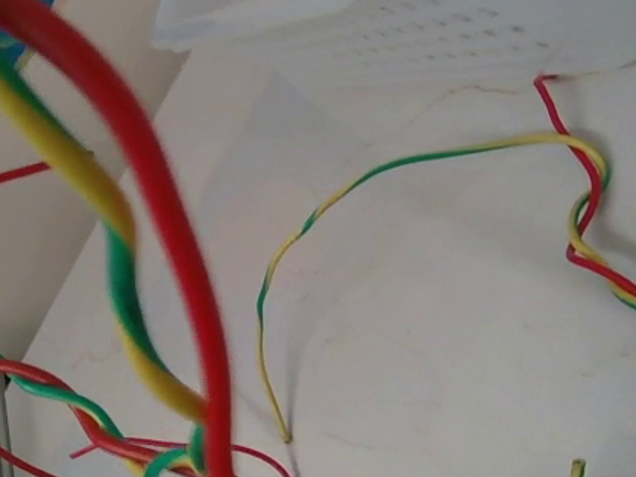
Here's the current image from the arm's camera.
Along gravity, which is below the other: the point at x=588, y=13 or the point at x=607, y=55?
point at x=607, y=55
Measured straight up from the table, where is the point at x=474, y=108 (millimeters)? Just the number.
0
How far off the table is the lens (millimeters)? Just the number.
179
